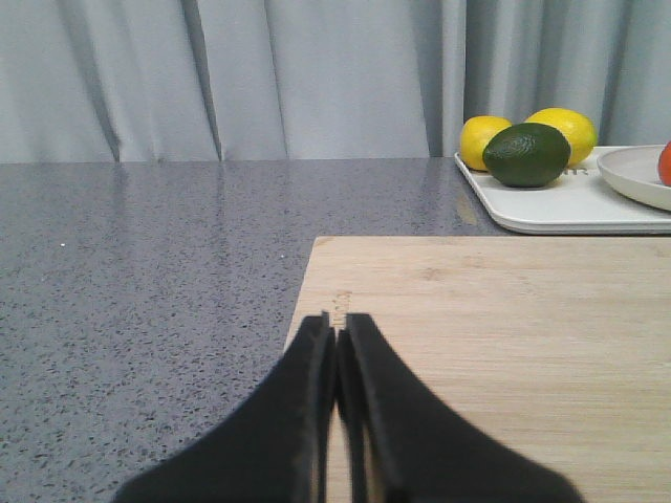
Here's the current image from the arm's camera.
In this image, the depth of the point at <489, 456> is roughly 0.065 m.
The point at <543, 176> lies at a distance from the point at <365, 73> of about 0.259 m.
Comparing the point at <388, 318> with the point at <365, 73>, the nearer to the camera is the point at <388, 318>.
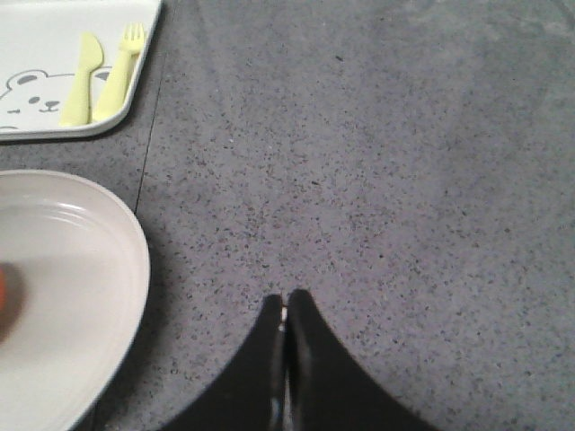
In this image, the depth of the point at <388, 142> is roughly 0.347 m.
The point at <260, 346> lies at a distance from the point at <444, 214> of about 0.237 m.
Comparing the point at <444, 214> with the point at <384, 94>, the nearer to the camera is the point at <444, 214>.
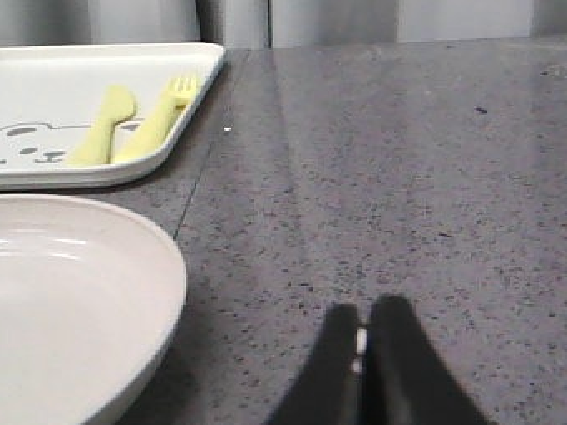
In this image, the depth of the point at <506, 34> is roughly 0.698 m.
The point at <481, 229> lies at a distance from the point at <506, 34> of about 0.380 m.
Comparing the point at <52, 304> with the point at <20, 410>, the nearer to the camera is the point at <20, 410>.
